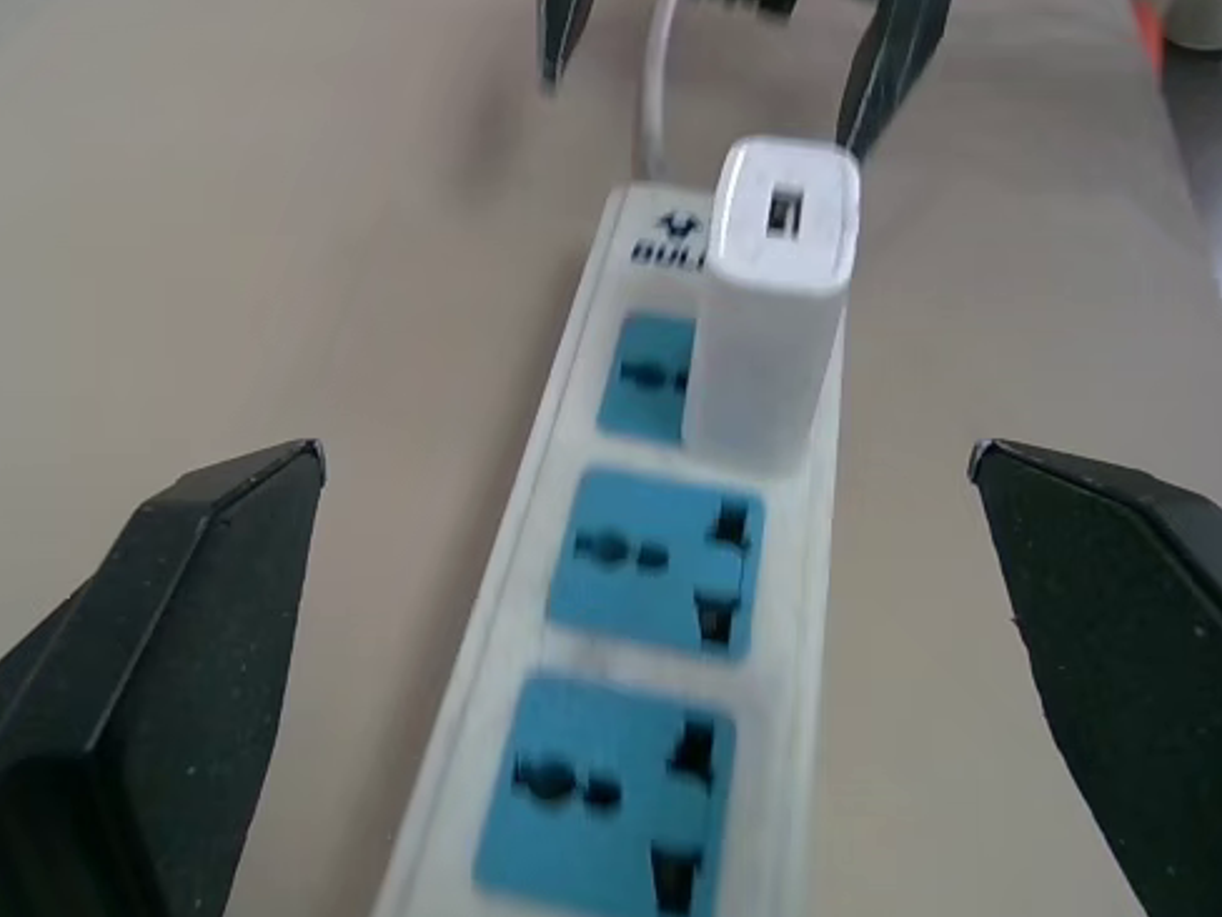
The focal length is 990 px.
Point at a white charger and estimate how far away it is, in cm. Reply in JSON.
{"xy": [782, 246], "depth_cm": 15.9}
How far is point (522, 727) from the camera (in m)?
0.154
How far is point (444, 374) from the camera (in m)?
0.240
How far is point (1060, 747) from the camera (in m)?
0.088
